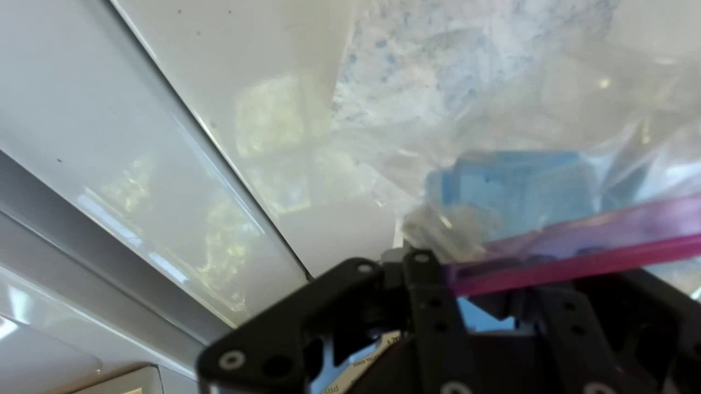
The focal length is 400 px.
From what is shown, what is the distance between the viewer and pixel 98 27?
168 mm

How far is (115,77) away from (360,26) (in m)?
0.116

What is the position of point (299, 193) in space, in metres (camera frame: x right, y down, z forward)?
(-0.036, -0.003, 0.268)

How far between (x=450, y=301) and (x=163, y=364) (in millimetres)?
372

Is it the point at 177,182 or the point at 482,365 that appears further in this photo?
the point at 177,182

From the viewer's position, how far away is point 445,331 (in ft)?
0.284

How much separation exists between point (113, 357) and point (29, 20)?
293 mm

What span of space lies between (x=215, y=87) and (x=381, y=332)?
0.145 metres

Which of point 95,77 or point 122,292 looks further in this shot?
point 122,292

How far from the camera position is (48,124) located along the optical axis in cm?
19.0

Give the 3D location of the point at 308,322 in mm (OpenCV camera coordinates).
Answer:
(-11, 30, 96)

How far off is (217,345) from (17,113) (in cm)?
17.1

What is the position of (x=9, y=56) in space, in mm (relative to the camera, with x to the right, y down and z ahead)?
(-142, -59, 166)

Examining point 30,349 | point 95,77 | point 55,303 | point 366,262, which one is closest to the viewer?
point 366,262

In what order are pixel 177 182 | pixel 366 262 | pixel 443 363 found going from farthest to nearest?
pixel 177 182 → pixel 366 262 → pixel 443 363

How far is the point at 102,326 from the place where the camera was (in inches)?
12.44

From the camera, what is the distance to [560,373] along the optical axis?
2.86 inches

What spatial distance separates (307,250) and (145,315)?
0.562 feet

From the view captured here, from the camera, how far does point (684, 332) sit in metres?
0.093

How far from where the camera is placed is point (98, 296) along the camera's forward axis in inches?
12.44

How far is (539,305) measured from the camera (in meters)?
0.096

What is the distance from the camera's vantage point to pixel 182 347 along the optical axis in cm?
40.6

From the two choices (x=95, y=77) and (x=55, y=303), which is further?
(x=55, y=303)
